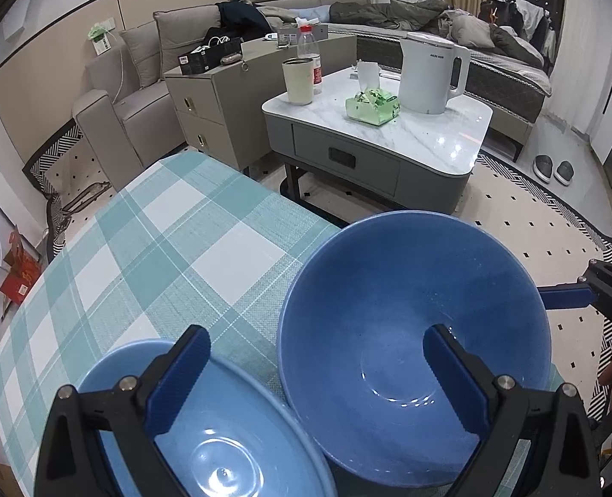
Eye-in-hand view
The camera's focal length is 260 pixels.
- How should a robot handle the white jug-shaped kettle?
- Grip it firmly by its handle and keep it upright in case there is liquid inside.
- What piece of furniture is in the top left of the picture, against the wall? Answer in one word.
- Sofa
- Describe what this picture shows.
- Two blue bowls sit on a teal and white checked tablecloth near black gripper fingers, with a living area containing a sofa, a marble-topped coffee table and a bed behind them.
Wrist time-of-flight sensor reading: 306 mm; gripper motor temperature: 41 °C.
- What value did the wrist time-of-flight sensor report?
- 306 mm
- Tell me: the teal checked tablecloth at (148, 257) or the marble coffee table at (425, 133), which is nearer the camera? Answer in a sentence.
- Of the marble coffee table at (425, 133) and the teal checked tablecloth at (148, 257), the one nearer the lens is the teal checked tablecloth.
